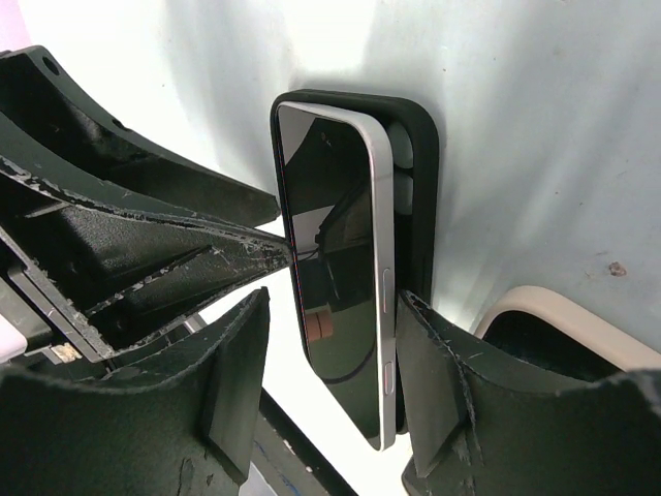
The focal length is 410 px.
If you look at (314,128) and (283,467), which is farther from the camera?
(283,467)

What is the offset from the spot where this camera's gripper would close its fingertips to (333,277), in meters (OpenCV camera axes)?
(0.000, -0.006, 0.011)

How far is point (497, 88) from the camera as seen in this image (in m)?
0.11

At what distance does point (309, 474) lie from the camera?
0.33 meters

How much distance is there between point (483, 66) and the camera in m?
0.11

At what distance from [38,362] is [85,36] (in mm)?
281

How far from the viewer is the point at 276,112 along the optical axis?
16.2 cm

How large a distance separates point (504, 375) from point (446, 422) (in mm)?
15

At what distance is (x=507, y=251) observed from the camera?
0.409 feet

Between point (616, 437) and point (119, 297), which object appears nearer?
point (616, 437)

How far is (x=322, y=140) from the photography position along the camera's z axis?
0.445 ft

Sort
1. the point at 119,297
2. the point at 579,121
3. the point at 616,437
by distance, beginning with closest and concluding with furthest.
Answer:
1. the point at 616,437
2. the point at 579,121
3. the point at 119,297

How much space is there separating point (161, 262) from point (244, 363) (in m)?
0.07

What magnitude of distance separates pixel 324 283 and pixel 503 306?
7.4cm

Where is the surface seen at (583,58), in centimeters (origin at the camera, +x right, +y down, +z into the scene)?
(5.7, -4.4, 9.2)

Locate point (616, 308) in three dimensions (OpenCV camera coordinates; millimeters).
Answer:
(76, 16, 108)

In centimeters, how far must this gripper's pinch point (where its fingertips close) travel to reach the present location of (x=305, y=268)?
3.6

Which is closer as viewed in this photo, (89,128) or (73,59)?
(89,128)

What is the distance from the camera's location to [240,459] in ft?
0.33

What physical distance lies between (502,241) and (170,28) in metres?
0.21

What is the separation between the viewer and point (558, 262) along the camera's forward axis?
0.12 meters

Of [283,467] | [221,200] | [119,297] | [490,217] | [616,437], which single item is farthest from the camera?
[283,467]

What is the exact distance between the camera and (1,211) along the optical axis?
0.12 meters

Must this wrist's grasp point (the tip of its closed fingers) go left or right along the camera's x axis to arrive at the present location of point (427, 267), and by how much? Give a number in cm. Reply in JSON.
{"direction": "right", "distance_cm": 3.3}

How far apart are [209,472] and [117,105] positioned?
1.104 ft

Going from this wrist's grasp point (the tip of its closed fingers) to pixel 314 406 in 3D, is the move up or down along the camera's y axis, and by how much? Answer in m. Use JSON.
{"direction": "down", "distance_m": 0.091}

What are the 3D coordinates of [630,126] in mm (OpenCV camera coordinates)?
(67, -28, 90)
